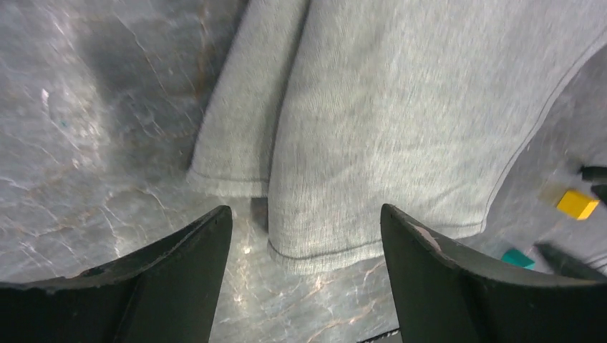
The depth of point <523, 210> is 0.34 m.
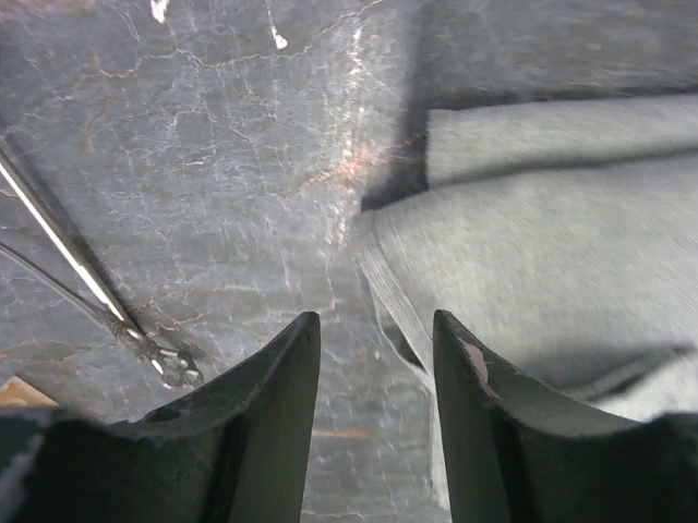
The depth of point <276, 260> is 0.23 m.
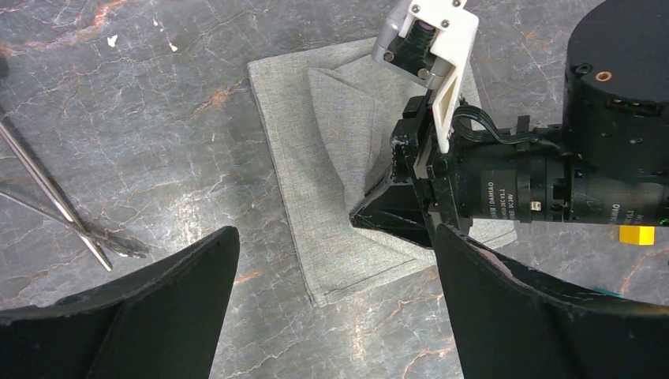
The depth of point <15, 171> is 0.27 m.
